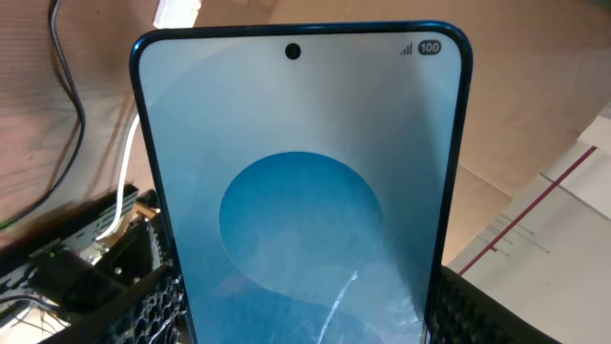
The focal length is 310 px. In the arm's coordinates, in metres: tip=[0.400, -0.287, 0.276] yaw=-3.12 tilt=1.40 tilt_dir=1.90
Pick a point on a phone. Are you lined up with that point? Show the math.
Phone: pixel (302, 116)
Spot straight below the gripper: (304, 281)
Offset right in the picture: about 0.042 m
Offset up in the picture: about 0.015 m
Picture right, in the arm's axes = (cos(yaw), sin(yaw)) = (cos(-3.12), sin(-3.12)) = (-1.000, -0.022)
Picture up, in the arm's axes = (-sin(yaw), cos(yaw)) = (0.022, -1.000)
Move = offset right * picture right + offset up * picture up = 0.042 * (-1.000, -0.022) + 0.015 * (0.022, -1.000) = (-0.042, -0.016) m
New position = tip + move = (0.400, -0.287) + (-0.042, -0.016) = (0.358, -0.303) m
Length of the move = sqrt((-0.042)^2 + (-0.016)^2) = 0.045 m
Lined up (within 0.02 m)? 0.045 >= 0.02, so no
